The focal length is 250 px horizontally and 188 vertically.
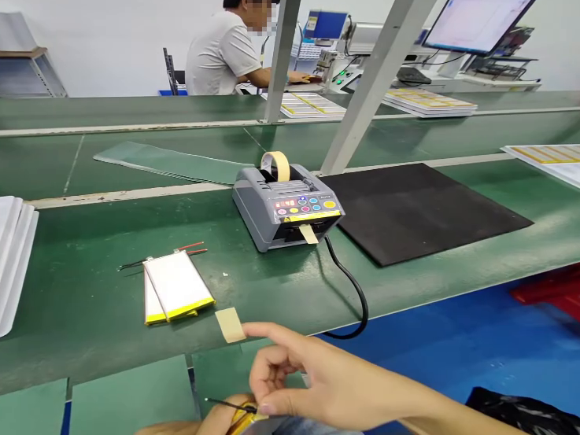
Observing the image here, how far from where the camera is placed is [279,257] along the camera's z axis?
1.434 feet

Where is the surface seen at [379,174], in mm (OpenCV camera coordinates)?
(223, -149, 703)

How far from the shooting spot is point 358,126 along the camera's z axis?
0.558 m

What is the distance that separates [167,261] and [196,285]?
6.8 cm

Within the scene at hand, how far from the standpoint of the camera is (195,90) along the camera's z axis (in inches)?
48.98

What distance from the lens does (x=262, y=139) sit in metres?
0.975

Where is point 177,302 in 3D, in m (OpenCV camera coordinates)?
(-0.146, 0.146, 0.294)

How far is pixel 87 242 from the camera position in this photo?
0.370 m

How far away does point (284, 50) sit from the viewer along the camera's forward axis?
2.396 feet

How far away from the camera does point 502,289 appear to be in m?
1.683

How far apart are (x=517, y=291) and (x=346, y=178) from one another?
1.707 metres

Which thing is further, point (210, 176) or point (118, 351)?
point (210, 176)

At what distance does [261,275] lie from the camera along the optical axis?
1.308 ft

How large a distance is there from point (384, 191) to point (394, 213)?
0.330 ft

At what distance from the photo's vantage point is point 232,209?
19.70 inches

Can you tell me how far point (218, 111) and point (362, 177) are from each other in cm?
107.9

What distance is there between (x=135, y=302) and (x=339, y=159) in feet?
1.906

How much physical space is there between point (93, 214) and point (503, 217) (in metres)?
0.886

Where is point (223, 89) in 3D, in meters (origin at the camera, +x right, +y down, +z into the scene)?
(-0.344, -0.866, 1.239)
